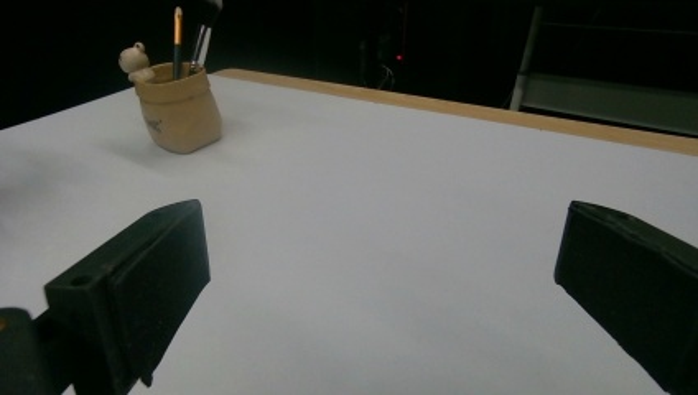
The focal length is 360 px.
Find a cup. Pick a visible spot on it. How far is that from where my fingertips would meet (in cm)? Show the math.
Where the fingertips would meet: at (376, 224), depth ≈ 11.2 cm
Cup: at (180, 111), depth ≈ 35.2 cm
Forward = object depth - fingertip depth = 35.2 - 11.2 = 24.0 cm
Right of the fingertips ≈ -17.5 cm
Down from the fingertips ≈ -9.5 cm
Total distance = √(forward² + right² + down²) = √(24.0² + (-17.5)² + (-9.5)²) = 31.2 cm
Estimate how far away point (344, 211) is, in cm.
28.1
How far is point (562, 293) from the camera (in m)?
0.208
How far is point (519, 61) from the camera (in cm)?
149.8
